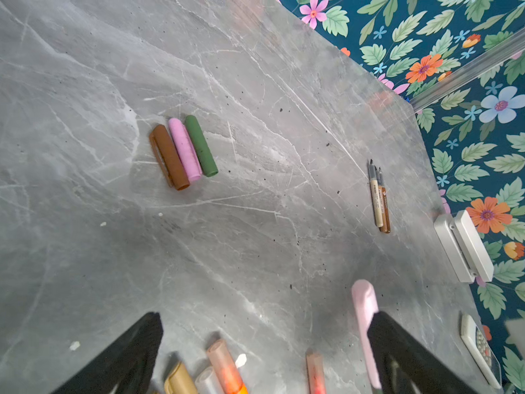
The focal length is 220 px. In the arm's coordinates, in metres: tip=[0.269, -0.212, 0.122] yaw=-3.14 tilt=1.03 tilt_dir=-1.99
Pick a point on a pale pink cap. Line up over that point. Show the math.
Pale pink cap: at (183, 142)
Going straight down, the gripper lands at: (187, 318)
Offset right in the picture ≈ -0.030 m
Offset up in the picture ≈ 0.139 m
Picture right, in the arm's axes = (cos(yaw), sin(yaw)) = (cos(-3.14), sin(-3.14)) = (-1.000, -0.002)
Picture up, in the arm's axes = (-sin(yaw), cos(yaw)) = (0.002, -1.000)
Move = offset right × picture right + offset up × picture up = -0.030 × (-1.000, -0.002) + 0.139 × (0.002, -1.000) = (0.030, -0.139) m
Goal = tip + move = (0.269, -0.212) + (0.030, -0.139) = (0.299, -0.351) m
Length of the move = √(0.030² + (-0.139)²) = 0.142 m
Lined up before moving (within 0.02 m)? 0.142 ≥ 0.02, so no
